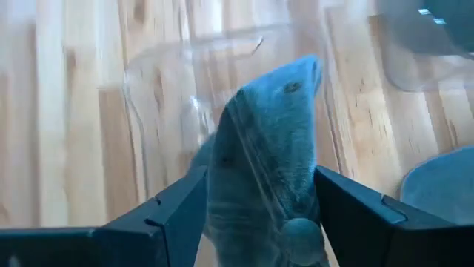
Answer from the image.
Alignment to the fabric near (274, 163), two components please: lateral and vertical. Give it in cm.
0.5 centimetres right / 0.6 centimetres up
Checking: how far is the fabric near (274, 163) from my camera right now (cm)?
10.8 centimetres
